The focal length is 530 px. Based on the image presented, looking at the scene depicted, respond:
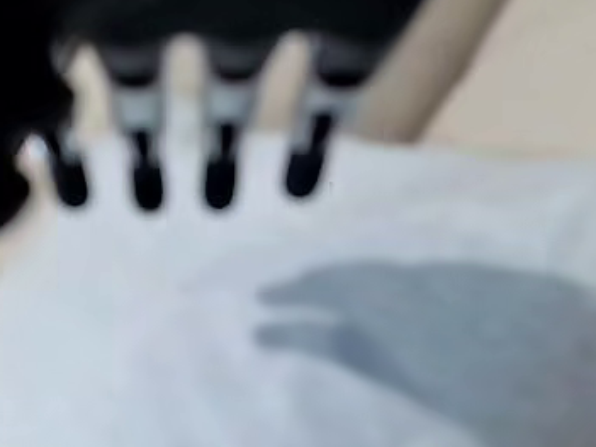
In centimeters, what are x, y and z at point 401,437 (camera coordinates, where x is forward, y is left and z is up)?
(17.9, -3.4, -7.0)

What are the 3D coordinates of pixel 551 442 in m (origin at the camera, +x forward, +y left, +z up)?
(0.174, -0.076, -0.067)

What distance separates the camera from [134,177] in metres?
0.152

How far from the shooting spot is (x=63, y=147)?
0.462 feet

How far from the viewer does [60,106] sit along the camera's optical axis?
0.197 ft

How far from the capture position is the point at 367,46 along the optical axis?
0.102m

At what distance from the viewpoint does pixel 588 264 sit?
0.665ft

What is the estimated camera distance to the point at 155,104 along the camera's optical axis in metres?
0.137

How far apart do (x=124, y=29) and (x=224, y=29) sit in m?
0.016

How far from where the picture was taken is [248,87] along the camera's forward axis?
0.444 feet

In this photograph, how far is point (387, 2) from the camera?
0.091m

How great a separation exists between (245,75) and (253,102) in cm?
1.5

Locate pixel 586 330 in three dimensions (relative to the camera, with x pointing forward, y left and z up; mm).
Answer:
(190, -91, -35)

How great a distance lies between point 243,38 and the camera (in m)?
0.091
